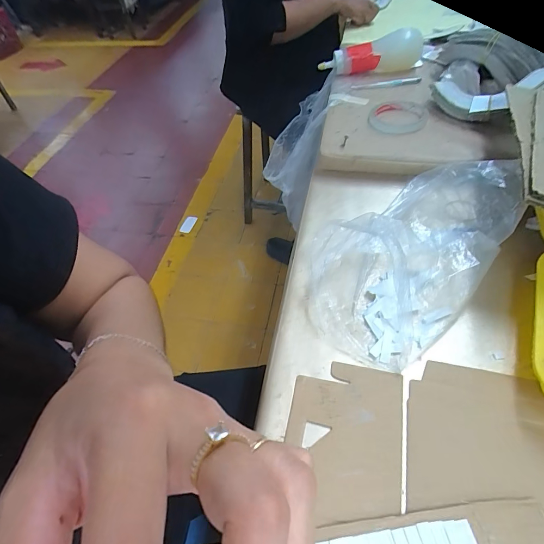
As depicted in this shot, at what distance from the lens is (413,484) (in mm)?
306

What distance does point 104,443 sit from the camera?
0.098m

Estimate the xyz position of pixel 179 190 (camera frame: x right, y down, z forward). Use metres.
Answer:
(-0.463, -0.406, 1.743)

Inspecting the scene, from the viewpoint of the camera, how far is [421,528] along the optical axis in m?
0.283

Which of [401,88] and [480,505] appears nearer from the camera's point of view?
[480,505]

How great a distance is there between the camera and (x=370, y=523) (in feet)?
0.946

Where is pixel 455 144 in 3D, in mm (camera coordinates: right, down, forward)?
(295, -205, 560)

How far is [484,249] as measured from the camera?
0.423 m

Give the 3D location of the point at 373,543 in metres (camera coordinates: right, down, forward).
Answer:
(0.081, 0.217, 0.279)

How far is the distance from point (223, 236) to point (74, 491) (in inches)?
58.09

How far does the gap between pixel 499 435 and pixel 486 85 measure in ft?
2.099

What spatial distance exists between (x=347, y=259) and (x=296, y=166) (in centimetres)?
38.5

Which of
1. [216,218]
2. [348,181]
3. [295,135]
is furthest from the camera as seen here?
[216,218]

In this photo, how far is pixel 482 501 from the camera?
0.292 meters

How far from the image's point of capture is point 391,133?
1.961 feet

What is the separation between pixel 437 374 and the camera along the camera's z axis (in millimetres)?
367

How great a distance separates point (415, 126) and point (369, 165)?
4.50 inches

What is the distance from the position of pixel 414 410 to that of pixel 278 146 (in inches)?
24.94

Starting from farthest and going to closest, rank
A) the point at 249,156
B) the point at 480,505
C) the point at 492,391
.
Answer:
the point at 249,156 > the point at 492,391 > the point at 480,505

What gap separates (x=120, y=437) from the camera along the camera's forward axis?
99mm

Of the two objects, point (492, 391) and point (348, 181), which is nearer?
point (492, 391)

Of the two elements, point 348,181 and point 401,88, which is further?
point 401,88

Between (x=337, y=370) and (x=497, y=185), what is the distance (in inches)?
11.87
